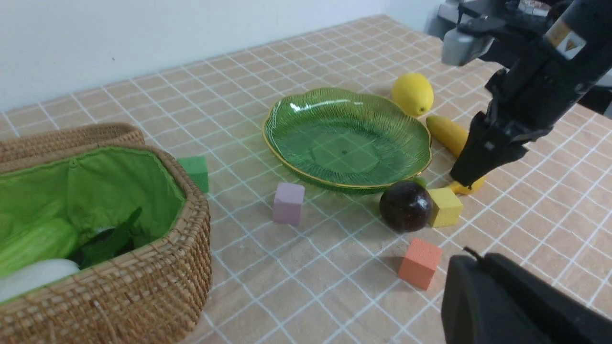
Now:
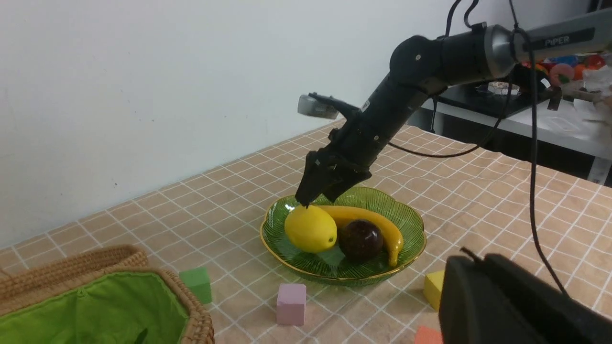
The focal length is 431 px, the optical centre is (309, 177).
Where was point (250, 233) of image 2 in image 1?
[251, 130]
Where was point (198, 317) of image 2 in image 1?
[195, 201]
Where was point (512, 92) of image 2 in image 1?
[542, 14]
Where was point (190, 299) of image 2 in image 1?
[187, 182]
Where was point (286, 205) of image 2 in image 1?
[291, 104]
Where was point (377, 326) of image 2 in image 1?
[371, 234]
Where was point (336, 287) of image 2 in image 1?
[334, 193]
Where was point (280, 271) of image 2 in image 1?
[279, 171]
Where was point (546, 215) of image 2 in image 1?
[555, 149]
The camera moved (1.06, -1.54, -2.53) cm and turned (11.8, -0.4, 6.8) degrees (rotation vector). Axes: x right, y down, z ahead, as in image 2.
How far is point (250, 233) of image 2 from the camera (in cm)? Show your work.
Same point in image 1: (251, 130)
Lens distortion: small
Corrected for the turn = (251, 130) rotated by (-11.8, 0.4, -6.8) degrees = (254, 226)
Parallax in y = 226 - 233 = -7 px, too small to triangulate
Depth by eye ≈ 68.3 cm
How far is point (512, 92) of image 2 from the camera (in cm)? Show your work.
Same point in image 1: (542, 14)
Lens distortion: small
Corrected for the turn = (542, 14) rotated by (-11.8, 0.4, -6.8) degrees = (517, 84)
Parallax in y = 84 - 92 = -8 px, too small to triangulate
Depth by eye ≈ 136.0 cm
